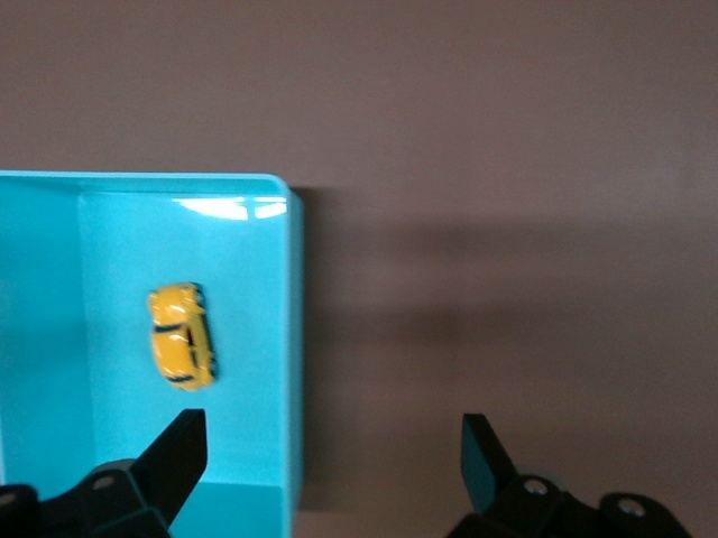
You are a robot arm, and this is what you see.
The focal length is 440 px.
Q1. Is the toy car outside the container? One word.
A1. Inside

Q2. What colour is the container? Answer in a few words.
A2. Bright light blue

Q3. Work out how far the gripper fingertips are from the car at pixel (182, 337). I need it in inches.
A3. 11.1

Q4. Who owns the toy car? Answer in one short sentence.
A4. The photo can't show who owns it.

